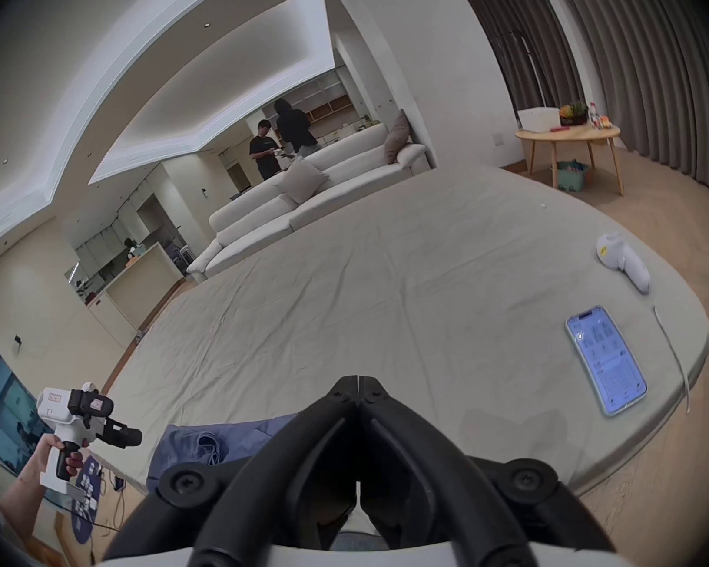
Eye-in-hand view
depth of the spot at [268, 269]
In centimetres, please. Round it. 92 centimetres.
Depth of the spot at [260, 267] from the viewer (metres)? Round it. 0.99 metres.
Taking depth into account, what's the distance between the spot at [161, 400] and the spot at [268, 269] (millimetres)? 607 millimetres.
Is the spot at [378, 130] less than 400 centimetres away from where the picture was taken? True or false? True.
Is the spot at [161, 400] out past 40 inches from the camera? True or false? False.
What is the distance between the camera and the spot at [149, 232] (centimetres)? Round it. 449 centimetres.
